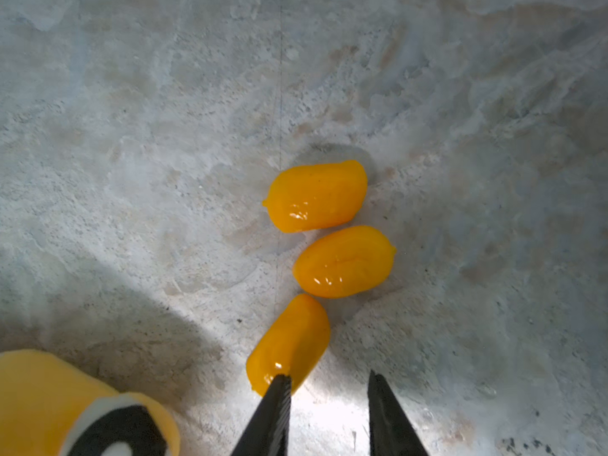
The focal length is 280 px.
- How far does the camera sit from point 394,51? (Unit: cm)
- 11.4 cm from the camera.
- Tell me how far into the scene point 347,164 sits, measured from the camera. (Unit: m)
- It's 0.107 m away.
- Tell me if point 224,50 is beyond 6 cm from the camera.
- yep
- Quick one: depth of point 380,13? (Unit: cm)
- Depth: 11.5 cm.
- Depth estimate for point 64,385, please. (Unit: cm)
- I'd estimate 11.6 cm.
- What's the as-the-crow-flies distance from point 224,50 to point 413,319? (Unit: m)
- roughly 0.138 m
